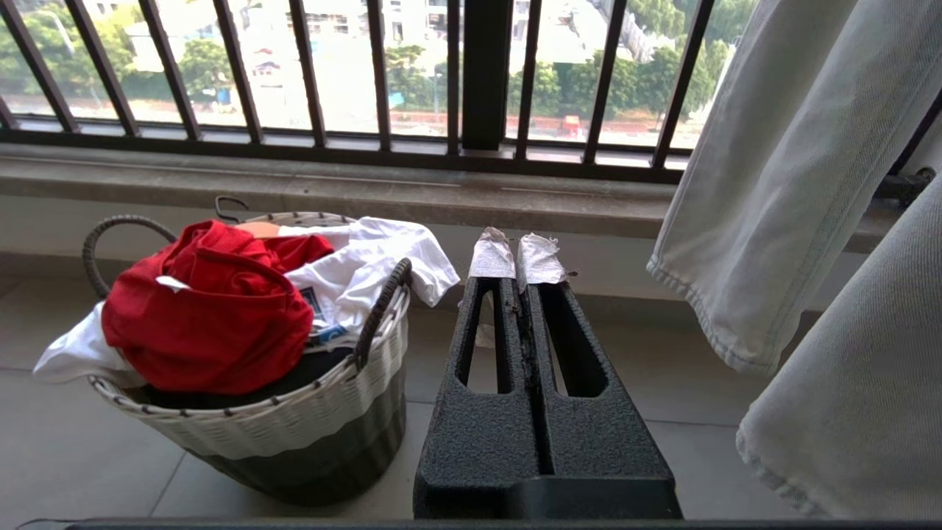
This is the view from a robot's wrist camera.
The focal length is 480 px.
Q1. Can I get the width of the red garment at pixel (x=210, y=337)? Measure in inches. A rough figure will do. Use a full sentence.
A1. The red garment at pixel (x=210, y=337) measures 9in across.

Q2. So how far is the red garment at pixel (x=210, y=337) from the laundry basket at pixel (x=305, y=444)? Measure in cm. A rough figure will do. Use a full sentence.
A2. Measured point to point, the red garment at pixel (x=210, y=337) and the laundry basket at pixel (x=305, y=444) are 17cm apart.

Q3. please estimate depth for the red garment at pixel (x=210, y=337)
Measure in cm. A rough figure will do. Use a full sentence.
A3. Along the camera's viewing axis, the red garment at pixel (x=210, y=337) is 50cm out.

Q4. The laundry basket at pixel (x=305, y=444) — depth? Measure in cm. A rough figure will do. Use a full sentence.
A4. The laundry basket at pixel (x=305, y=444) is at a depth of 58cm.

